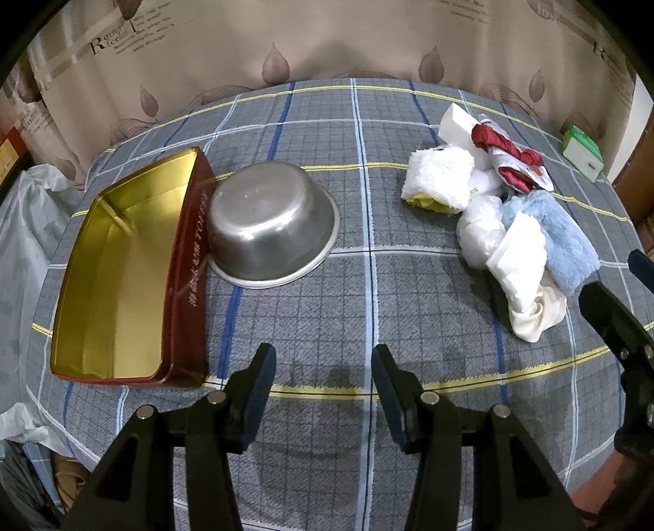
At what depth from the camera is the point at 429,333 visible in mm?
167

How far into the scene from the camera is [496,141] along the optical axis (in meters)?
0.159

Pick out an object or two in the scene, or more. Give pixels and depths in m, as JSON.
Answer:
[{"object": "upturned steel bowl", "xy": [270, 221], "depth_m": 0.174}, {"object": "gold-lined tin", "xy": [119, 278], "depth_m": 0.212}]

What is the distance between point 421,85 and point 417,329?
0.437m

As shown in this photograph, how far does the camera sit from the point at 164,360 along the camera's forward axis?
122mm

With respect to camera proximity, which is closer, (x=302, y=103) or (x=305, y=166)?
(x=305, y=166)

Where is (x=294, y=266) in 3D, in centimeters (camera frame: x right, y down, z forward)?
(-2.2, -1.2, 19.5)

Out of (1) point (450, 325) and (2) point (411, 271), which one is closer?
(1) point (450, 325)

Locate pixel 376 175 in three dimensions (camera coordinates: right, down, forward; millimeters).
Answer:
(56, -110, 240)

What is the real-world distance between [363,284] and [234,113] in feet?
1.210

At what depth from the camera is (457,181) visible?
0.175m

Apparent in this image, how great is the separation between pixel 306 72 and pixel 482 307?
0.458 m

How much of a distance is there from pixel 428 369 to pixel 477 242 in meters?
0.099

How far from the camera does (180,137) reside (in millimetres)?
324

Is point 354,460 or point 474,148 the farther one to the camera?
point 474,148

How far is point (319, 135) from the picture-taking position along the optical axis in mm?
280

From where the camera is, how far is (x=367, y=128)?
0.284m

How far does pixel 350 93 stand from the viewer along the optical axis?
1.070 ft
